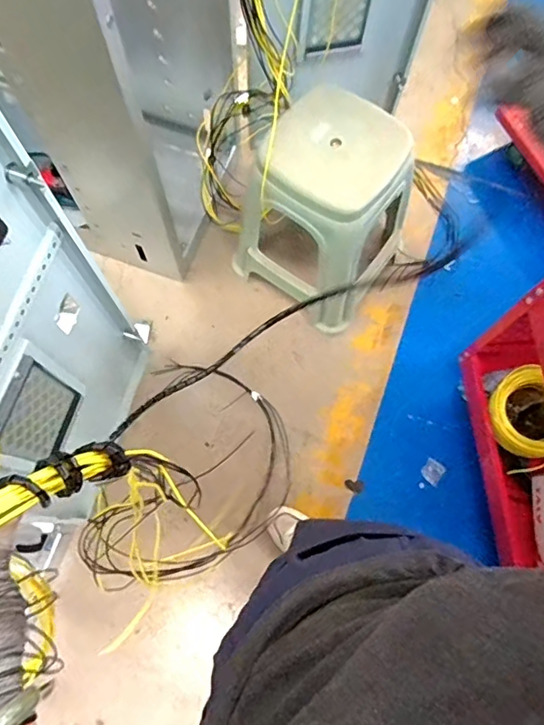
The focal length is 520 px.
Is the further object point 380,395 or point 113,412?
point 380,395

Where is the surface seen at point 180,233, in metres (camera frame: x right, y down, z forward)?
(-0.273, -0.386, 1.538)

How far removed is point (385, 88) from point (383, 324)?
72.8 centimetres

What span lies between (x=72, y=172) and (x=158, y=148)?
0.605 metres

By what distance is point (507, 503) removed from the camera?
1.276 m

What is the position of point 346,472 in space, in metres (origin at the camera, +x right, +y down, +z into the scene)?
(0.203, 0.301, 1.406)

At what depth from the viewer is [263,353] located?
4.895 feet

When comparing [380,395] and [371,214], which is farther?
[380,395]

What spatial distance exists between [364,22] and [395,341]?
2.853ft

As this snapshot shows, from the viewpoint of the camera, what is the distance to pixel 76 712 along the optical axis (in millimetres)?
1188

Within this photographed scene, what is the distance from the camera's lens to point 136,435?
4.477ft

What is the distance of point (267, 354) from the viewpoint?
1.494 metres

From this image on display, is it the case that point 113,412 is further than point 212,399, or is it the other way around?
point 212,399

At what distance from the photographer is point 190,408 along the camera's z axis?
55.56 inches

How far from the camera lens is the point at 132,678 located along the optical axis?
48.09 inches

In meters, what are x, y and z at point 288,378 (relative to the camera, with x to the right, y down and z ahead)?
(0.049, 0.048, 1.487)

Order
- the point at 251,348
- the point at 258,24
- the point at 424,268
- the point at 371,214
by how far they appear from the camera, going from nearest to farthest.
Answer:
the point at 258,24
the point at 371,214
the point at 251,348
the point at 424,268

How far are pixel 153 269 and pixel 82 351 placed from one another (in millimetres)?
591

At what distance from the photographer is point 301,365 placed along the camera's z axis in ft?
4.947

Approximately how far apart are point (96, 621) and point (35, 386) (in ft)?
2.234

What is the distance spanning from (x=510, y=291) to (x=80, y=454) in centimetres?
151.1

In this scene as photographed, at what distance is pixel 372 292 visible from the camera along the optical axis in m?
1.585

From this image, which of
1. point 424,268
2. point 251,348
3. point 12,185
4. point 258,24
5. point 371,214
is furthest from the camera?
point 424,268
